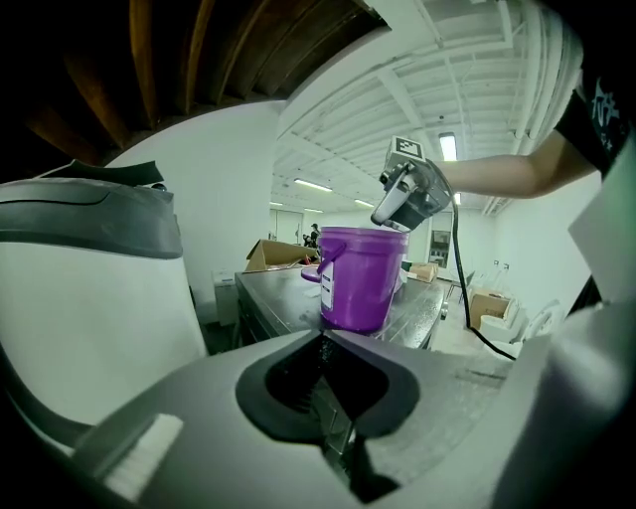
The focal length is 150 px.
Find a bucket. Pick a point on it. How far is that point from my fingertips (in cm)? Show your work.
Where the fingertips would meet: pixel (329, 324), depth ~ 11.0 cm
Bucket: pixel (359, 269), depth ~ 21.4 cm
Ahead = object depth - fingertip depth = 21.4 - 11.0 = 10.4 cm
Right of the fingertips ~ 5.0 cm
Down from the fingertips ~ -3.2 cm
Straight-line distance = sqrt(ahead**2 + right**2 + down**2) = sqrt(10.4**2 + 5.0**2 + (-3.2)**2) = 12.0 cm
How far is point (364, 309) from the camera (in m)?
0.226
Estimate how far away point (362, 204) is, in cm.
463.2
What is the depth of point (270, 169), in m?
1.433
